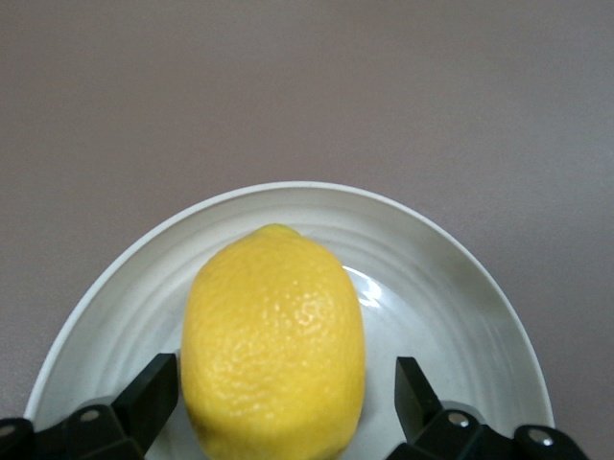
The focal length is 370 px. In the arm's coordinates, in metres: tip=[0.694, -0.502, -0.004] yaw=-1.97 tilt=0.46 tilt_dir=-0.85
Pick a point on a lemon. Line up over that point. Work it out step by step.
Lemon: pixel (273, 336)
Going straight down, the gripper lands at: (286, 374)
Offset right in the picture ~ -0.013 m
Offset up in the picture ~ 0.013 m
Picture right, in the arm's axes = (cos(yaw), sin(yaw)) = (cos(-1.97), sin(-1.97)) = (-0.389, -0.921)
Picture up, in the arm's axes = (-sin(yaw), cos(yaw)) = (0.921, -0.389)
Move = offset right * picture right + offset up * picture up = -0.013 * (-0.389, -0.921) + 0.013 * (0.921, -0.389) = (0.017, 0.007) m
Goal = tip + move = (0.694, -0.502) + (0.017, 0.007) = (0.711, -0.495) m
Length of the move = sqrt(0.017**2 + 0.007**2) = 0.018 m
Already lined up (within 0.02 m)? 0.018 < 0.02, so yes
